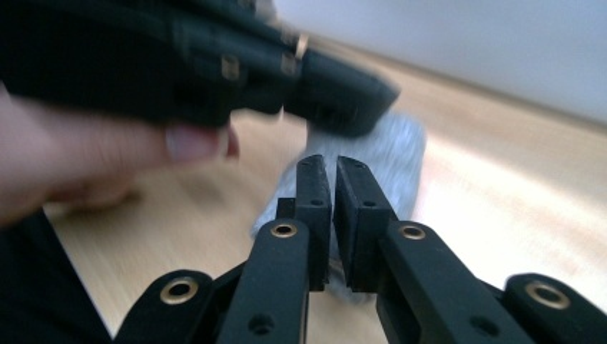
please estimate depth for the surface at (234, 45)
0.089 metres
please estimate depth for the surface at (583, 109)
0.146 metres
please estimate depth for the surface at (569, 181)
0.136 metres
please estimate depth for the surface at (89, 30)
0.070 metres
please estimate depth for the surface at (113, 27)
0.071 metres
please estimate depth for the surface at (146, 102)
0.083 metres
